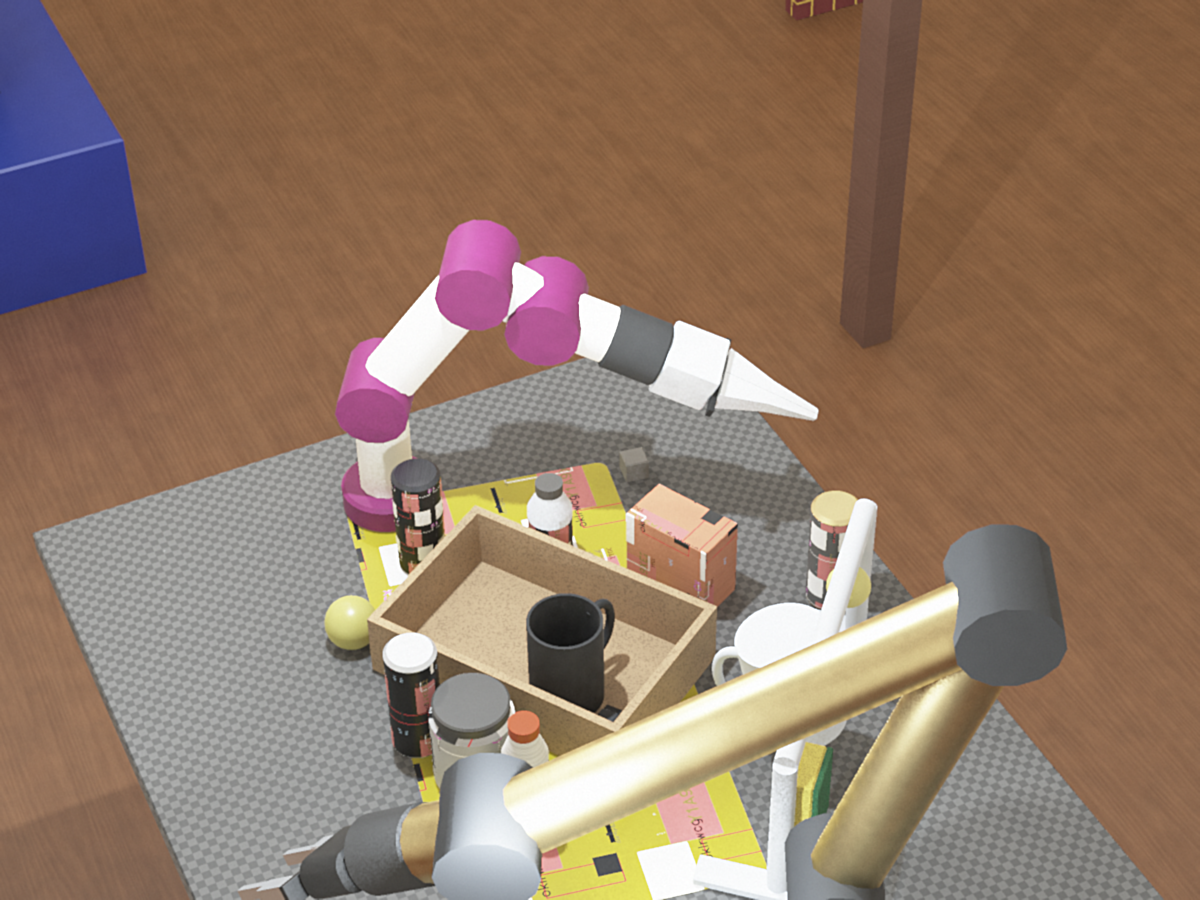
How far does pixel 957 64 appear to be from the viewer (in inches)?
177.87

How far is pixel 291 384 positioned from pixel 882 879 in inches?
80.72

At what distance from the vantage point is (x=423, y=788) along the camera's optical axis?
2.300 metres

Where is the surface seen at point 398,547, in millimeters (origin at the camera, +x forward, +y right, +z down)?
(2509, -219, 106)

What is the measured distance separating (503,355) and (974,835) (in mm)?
1779

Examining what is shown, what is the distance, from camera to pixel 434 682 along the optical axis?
2.270 meters

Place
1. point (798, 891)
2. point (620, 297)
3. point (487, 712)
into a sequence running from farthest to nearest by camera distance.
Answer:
point (620, 297), point (487, 712), point (798, 891)

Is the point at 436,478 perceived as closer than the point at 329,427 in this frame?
Yes

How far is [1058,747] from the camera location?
320.5 cm

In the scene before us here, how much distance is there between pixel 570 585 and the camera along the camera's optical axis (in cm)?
247.6

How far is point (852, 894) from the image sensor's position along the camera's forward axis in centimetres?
194.5

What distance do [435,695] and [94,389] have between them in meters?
1.734

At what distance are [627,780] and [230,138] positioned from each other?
110.34 inches

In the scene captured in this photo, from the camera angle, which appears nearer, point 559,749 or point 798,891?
point 798,891

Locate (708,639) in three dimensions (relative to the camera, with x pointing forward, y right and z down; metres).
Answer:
(2.392, 0.112, 0.196)

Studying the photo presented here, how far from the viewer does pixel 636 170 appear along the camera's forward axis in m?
4.260

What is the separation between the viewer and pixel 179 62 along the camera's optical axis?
14.948 ft
